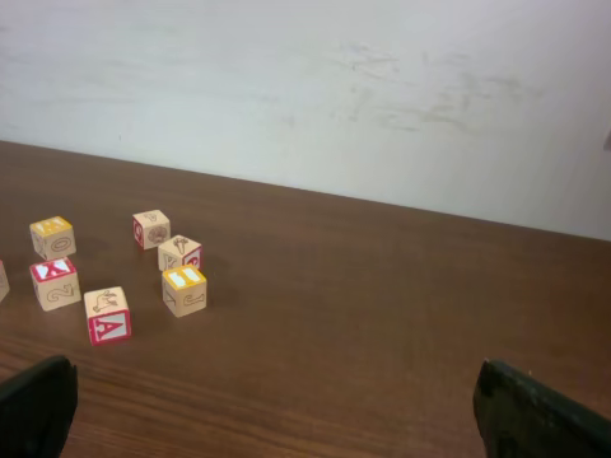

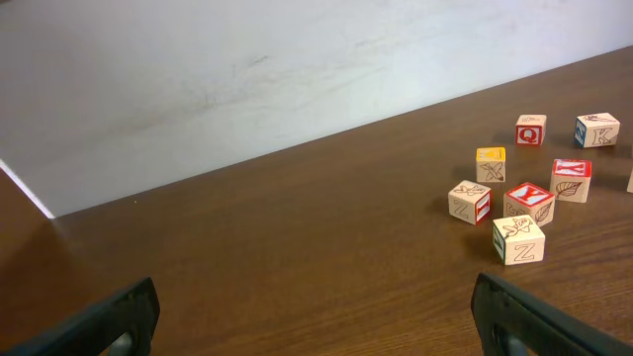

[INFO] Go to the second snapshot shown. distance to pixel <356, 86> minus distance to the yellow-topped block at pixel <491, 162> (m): 0.231
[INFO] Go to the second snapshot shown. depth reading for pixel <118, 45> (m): 0.533
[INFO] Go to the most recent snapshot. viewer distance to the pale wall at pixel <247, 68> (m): 0.567
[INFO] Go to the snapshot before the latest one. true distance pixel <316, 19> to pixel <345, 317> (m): 0.387
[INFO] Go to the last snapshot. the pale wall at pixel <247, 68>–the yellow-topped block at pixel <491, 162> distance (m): 0.419
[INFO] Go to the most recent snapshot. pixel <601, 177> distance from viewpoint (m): 0.340
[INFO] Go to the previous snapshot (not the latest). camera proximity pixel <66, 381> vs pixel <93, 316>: pixel <66, 381>
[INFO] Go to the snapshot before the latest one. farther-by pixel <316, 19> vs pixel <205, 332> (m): 0.195
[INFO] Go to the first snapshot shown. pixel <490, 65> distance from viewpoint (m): 0.549
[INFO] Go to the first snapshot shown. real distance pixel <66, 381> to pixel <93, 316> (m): 0.241
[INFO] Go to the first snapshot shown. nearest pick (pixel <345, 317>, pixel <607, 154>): pixel <345, 317>
